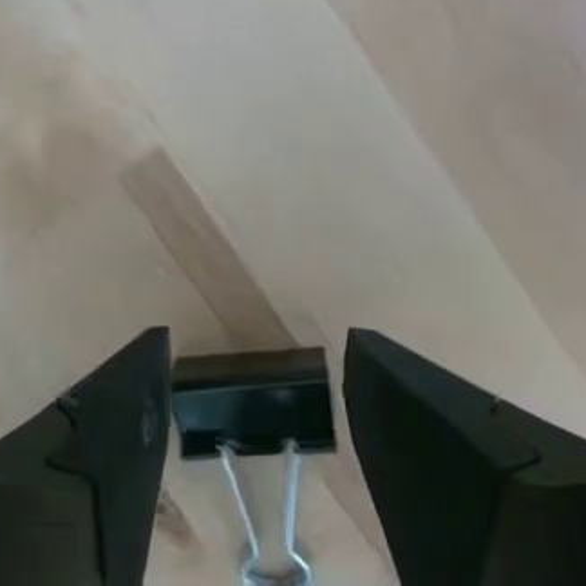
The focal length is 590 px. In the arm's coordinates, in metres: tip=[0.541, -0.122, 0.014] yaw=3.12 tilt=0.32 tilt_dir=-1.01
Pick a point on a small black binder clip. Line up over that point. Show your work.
Small black binder clip: at (252, 404)
Where the gripper would land: (272, 344)
Offset right in the picture ≈ -0.003 m
Offset up in the picture ≈ -0.010 m
Picture right, in the arm's axes = (cos(yaw), sin(yaw)) = (cos(3.12), sin(3.12)) = (-1.000, 0.022)
Picture up, in the arm's axes = (-sin(yaw), cos(yaw)) = (-0.022, -1.000)
Move = offset right × picture right + offset up × picture up = -0.003 × (-1.000, 0.022) + (-0.010) × (-0.022, -1.000) = (0.003, 0.010) m
Goal = tip + move = (0.541, -0.122) + (0.003, 0.010) = (0.544, -0.112) m
Distance to move = √(0.003² + 0.010²) = 0.010 m
Lined up before the move (within 0.02 m)? 0.010 < 0.02, so yes
